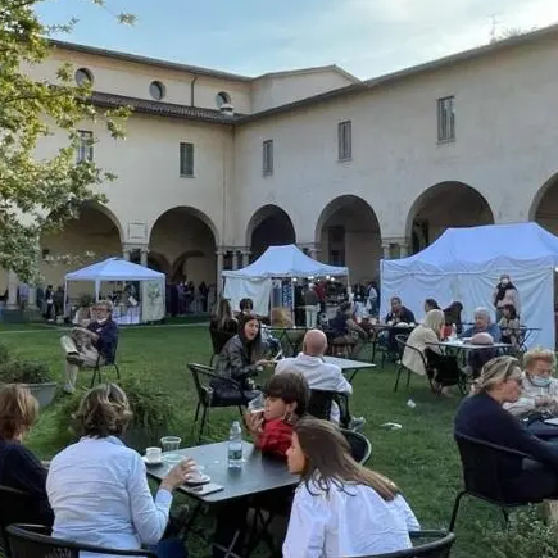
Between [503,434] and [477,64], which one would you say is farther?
[477,64]

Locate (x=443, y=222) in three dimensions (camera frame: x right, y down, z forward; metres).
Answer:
(6.39, -2.21, 27.56)

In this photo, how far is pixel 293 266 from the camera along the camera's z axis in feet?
63.7

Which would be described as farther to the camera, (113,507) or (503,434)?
(503,434)

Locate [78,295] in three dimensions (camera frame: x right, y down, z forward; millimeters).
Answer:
(-8104, 670, 28265)

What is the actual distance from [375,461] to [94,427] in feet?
12.4

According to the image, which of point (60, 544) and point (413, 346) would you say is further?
point (413, 346)

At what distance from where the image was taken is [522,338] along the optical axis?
14268 mm

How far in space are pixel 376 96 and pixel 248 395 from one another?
1820 cm

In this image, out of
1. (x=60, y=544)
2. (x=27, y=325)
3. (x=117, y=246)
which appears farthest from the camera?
(x=117, y=246)

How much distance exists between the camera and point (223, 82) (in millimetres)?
33193

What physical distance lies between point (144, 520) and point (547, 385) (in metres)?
4.05

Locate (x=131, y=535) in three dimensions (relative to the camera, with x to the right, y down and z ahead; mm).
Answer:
(-580, 1007, 2781)

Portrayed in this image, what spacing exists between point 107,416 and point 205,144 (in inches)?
1043

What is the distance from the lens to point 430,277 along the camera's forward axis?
16.6m

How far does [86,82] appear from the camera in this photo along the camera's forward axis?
11313 millimetres

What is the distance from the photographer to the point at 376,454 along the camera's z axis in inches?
252

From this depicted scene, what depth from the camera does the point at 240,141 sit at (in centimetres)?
2900

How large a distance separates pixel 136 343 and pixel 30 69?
49.3ft

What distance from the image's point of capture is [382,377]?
440 inches

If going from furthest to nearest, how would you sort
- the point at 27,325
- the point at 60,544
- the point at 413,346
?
the point at 27,325 → the point at 413,346 → the point at 60,544

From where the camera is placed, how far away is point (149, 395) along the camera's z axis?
619 cm

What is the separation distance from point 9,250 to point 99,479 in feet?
24.2
